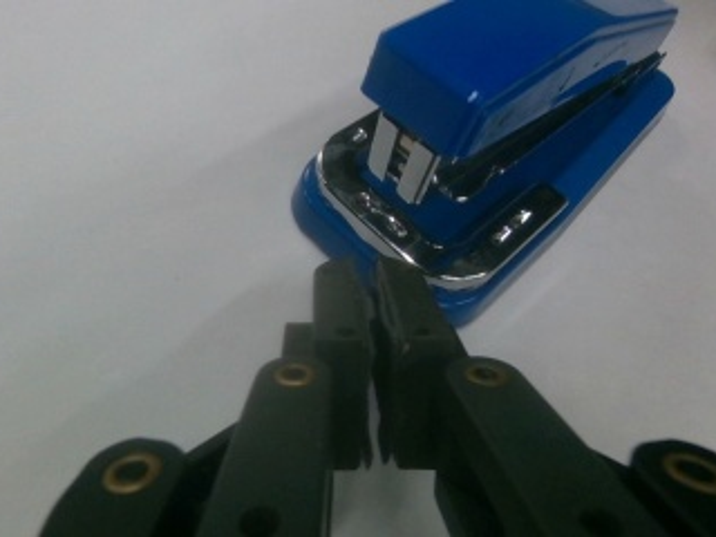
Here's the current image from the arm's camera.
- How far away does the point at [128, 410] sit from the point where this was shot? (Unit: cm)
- Close to 9.7 cm.
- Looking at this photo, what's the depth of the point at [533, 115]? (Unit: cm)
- The camera is 10.2 cm from the point at [533, 115].
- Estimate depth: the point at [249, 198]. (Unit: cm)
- Depth: 13.0 cm.
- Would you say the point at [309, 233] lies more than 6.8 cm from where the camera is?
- yes
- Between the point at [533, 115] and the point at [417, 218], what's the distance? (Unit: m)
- Best guess: 0.032 m.
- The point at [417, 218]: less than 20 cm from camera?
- yes
